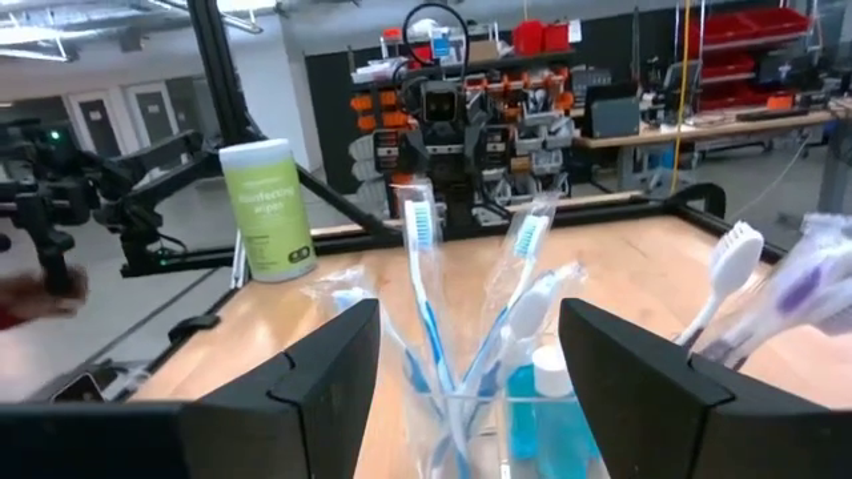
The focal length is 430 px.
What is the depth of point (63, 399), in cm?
35.7
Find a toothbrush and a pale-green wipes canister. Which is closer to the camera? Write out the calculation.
Toothbrush: pixel (735, 257), depth ≈ 18.1 cm
Pale-green wipes canister: pixel (258, 164), depth ≈ 61.4 cm
Depths: 18.1 < 61.4
Answer: toothbrush
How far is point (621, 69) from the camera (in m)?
4.490
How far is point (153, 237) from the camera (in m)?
0.793
